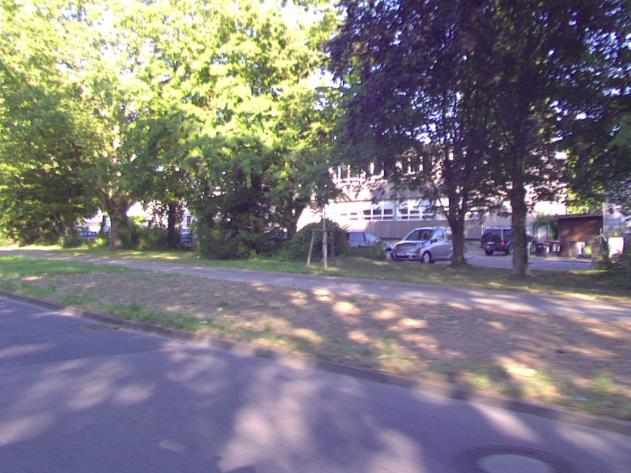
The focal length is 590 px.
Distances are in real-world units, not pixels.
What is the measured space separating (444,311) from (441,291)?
6.50 metres

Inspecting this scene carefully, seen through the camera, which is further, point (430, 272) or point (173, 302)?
point (430, 272)

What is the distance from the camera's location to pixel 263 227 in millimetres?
28557

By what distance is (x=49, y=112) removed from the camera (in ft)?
86.2

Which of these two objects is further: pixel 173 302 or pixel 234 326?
pixel 173 302

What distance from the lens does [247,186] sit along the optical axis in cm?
2951

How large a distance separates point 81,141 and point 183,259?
31.3 feet

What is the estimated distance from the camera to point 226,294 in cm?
1765

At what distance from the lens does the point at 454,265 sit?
86.2 feet

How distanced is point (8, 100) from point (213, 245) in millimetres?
11033

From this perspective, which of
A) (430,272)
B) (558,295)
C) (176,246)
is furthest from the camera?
(176,246)

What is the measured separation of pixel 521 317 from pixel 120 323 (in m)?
7.80

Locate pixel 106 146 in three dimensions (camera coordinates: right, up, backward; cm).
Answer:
(-1103, 466, -3216)

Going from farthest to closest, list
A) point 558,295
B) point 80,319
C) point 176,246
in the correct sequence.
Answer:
point 176,246 → point 558,295 → point 80,319

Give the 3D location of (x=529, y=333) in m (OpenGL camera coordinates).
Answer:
(3.61, -1.59, -9.83)

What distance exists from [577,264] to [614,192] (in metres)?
15.7

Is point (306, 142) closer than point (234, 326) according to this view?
No

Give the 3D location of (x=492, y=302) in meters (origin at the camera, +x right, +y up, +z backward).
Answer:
(4.79, -1.75, -15.83)

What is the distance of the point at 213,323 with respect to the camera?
37.9ft

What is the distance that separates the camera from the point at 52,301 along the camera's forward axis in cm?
1551

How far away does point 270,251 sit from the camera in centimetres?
2785

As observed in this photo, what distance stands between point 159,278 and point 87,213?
29968 mm

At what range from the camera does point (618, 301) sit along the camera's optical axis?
15357mm
